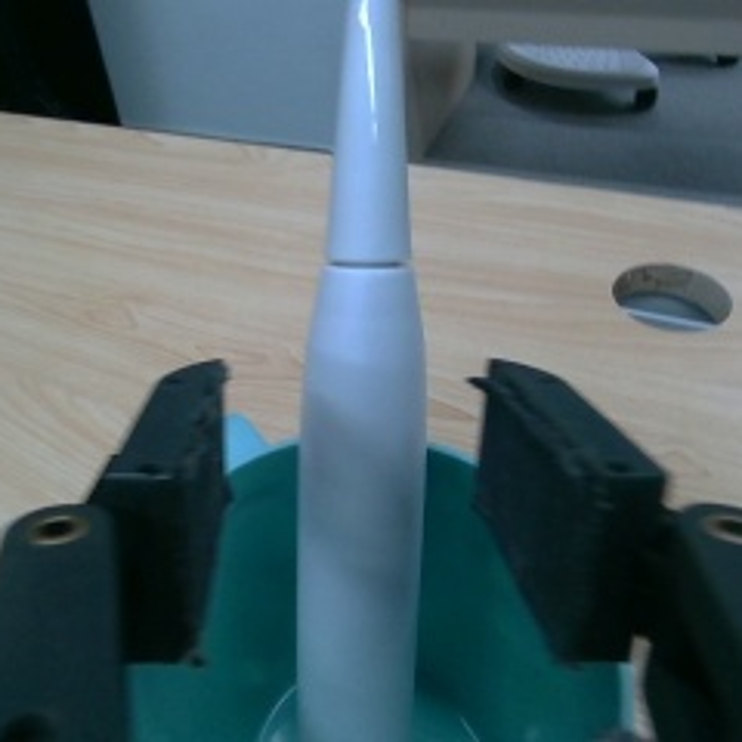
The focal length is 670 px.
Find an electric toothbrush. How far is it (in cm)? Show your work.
Location: (366, 375)
Endpoints: (306, 369), (423, 373)
Span in pixels = √((423 − 306)² + (373 − 369)²) = 117 px
True span ≈ 2.0 cm
Distance from the camera = focal length × true span / span in pixels = 670 × 2.0 / 117 = 11.5 cm
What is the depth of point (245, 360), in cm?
31.1
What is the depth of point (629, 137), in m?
1.535
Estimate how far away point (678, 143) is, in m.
1.490
